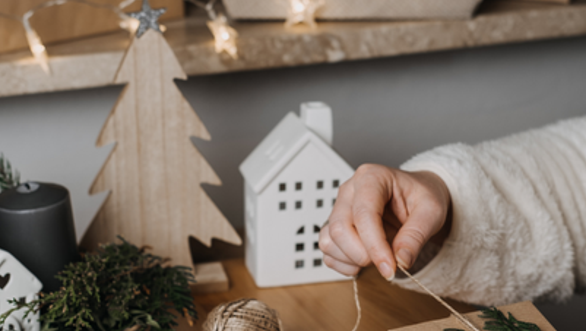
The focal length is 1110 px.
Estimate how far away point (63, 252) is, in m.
1.11
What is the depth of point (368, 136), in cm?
162.2
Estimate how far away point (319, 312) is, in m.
1.22
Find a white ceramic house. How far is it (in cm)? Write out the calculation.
Position in the image: (291, 198)
Endpoints: (278, 286), (307, 103)
Size in pixels = sqrt((307 - 278)^2 + (286 - 103)^2) = 185 px
Actual size ≈ 21.0 cm
Depth = focal length * actual size / size in pixels = 1110 * 21.0 / 185 = 126.0 cm
